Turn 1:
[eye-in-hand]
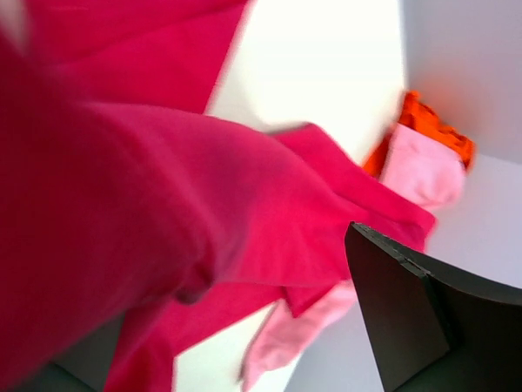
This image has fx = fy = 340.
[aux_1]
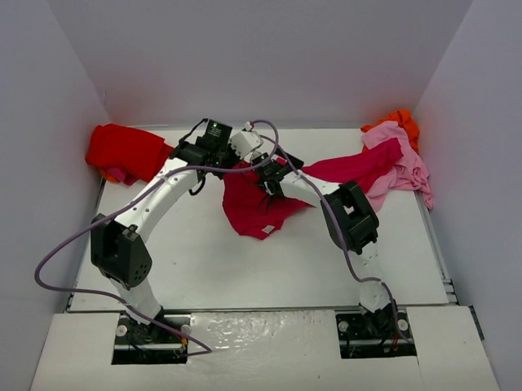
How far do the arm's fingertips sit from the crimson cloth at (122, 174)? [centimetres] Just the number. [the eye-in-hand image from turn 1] 5.4
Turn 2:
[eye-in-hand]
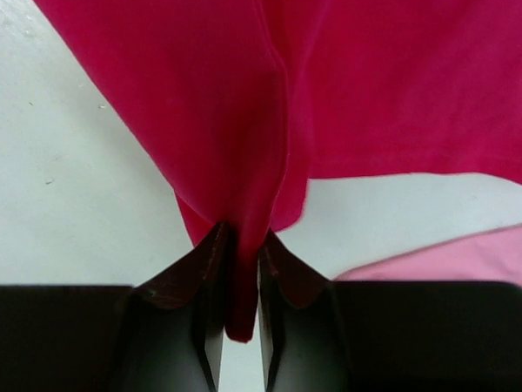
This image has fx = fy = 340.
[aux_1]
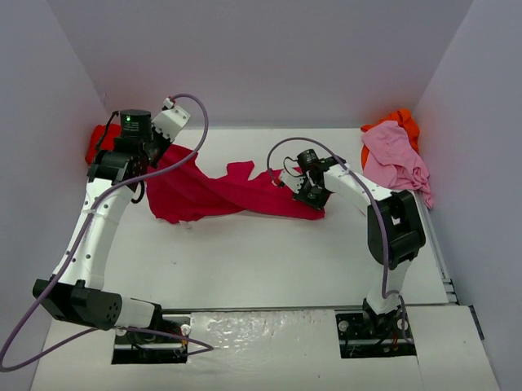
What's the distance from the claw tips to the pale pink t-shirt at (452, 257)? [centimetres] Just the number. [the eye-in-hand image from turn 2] 22.2
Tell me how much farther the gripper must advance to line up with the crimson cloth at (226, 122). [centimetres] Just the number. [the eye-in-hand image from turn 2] 4.4
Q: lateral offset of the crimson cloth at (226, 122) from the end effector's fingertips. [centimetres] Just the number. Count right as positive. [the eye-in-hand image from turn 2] -0.7
